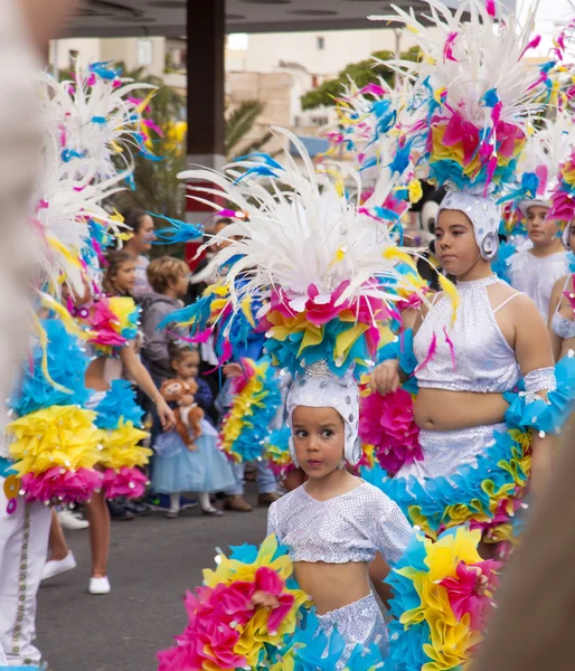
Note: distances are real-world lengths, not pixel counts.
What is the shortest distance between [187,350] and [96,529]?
249cm

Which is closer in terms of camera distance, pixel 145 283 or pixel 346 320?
pixel 346 320

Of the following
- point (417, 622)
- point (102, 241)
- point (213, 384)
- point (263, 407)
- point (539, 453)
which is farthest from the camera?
point (213, 384)

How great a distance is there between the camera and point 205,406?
351 inches

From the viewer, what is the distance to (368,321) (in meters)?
3.89

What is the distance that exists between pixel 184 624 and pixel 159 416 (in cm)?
222

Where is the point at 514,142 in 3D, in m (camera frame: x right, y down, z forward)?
(0.88, -0.75, 4.83)

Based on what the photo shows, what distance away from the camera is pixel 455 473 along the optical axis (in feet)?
14.7

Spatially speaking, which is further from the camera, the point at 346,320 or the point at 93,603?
the point at 93,603

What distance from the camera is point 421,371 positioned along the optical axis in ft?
15.3

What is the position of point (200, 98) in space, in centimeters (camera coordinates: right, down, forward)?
(-95, -259, 1368)

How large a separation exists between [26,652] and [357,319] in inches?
87.3

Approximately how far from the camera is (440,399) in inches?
180

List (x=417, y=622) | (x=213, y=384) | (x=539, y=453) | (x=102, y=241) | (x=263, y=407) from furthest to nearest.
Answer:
(x=213, y=384), (x=263, y=407), (x=102, y=241), (x=539, y=453), (x=417, y=622)

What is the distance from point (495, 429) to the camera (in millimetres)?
4496

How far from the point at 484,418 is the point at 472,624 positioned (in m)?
1.11

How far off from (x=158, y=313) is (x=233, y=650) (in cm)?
530

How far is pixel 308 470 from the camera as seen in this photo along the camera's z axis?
3.82 meters

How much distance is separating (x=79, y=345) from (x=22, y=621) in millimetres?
1713

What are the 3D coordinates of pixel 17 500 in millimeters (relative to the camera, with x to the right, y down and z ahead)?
(-1120, 684, 5184)

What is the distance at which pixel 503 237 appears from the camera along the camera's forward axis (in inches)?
417

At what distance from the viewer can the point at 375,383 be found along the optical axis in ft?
16.1
